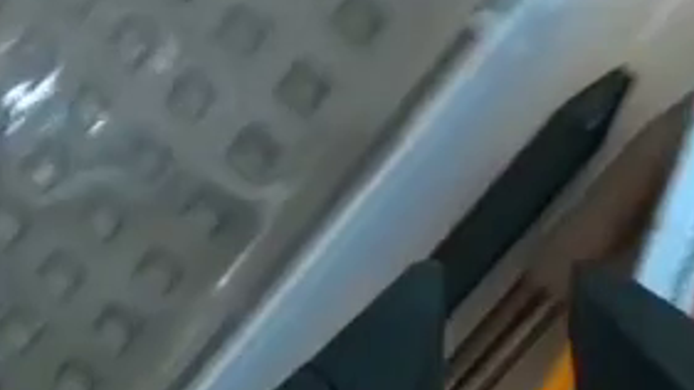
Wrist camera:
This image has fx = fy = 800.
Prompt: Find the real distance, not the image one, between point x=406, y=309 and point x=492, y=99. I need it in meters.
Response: That's roughly 0.069 meters.

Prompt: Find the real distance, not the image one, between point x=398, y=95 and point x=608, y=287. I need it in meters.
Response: That's roughly 0.073 meters.

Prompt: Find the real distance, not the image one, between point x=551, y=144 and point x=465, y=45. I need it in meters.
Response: That's roughly 0.027 meters.

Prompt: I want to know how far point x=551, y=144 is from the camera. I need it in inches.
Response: That's 5.3 inches.

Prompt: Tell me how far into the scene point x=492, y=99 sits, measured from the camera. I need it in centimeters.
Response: Somewhere near 14.6 centimeters.

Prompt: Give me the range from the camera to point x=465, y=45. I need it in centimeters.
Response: The camera is 14.9 centimeters from point x=465, y=45.

